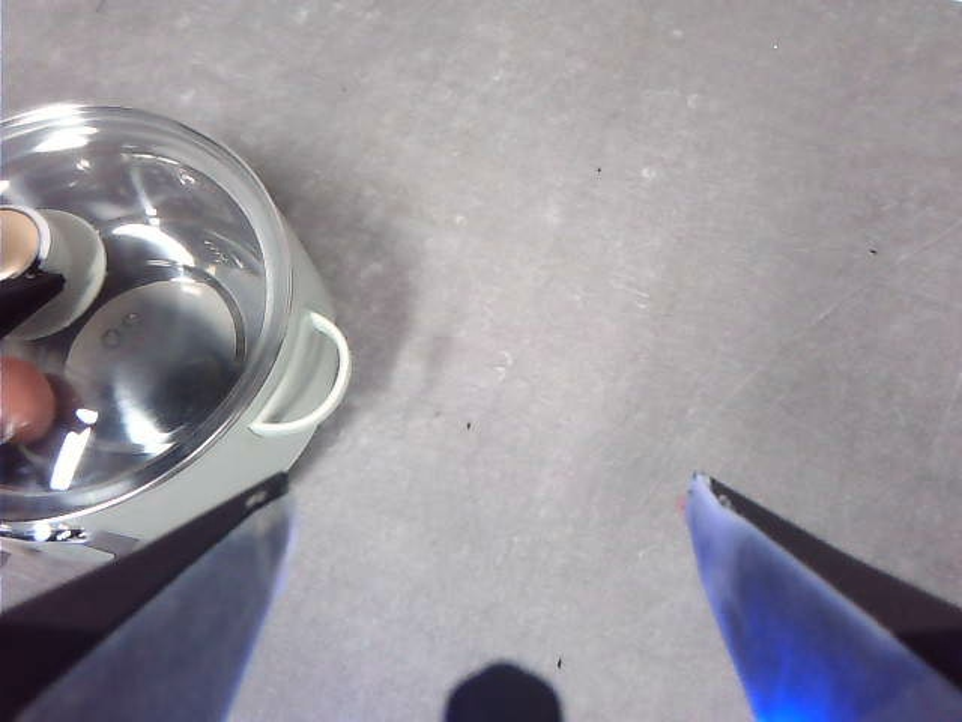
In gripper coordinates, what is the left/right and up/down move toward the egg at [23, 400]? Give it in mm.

Left: 273 millimeters and down: 94 millimeters.

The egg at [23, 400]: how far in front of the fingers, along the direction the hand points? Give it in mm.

246 millimeters.

